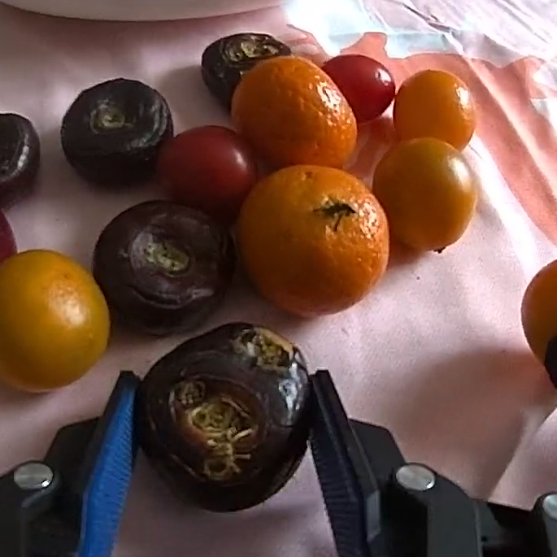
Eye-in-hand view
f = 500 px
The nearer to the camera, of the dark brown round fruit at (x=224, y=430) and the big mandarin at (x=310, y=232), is the dark brown round fruit.
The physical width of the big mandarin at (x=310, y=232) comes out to four centimetres.
